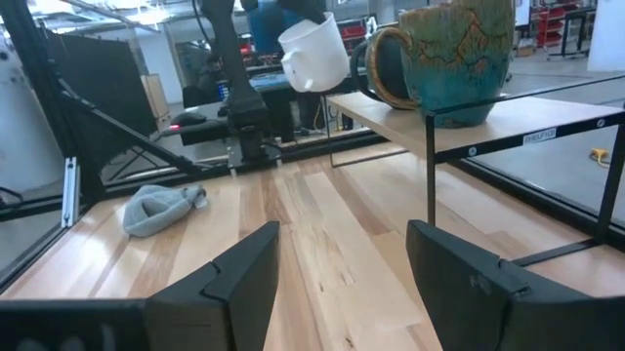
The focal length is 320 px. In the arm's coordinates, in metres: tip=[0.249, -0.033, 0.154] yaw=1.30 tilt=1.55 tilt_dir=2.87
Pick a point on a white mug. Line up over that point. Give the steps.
White mug: pixel (315, 59)
Spot straight below the gripper: below the picture
Gap right in the picture: about -0.003 m
Gap up in the picture: about 0.423 m
Picture right, in the arm's axes = (cos(yaw), sin(yaw)) = (cos(1.30), sin(1.30)) = (0.267, 0.964)
Picture up, in the arm's axes = (-sin(yaw), cos(yaw)) = (-0.964, 0.267)
Move = gap right * picture right + gap up * picture up = -0.003 * (0.267, 0.964) + 0.423 * (-0.964, 0.267) = (-0.409, 0.110) m
Target = tip + move = (0.249, -0.033) + (-0.409, 0.110) = (-0.160, 0.077) m
Distance to move = sqrt((-0.409)^2 + 0.110^2) = 0.424 m
Already lined up (within 0.02 m)? 0.424 >= 0.02, so no
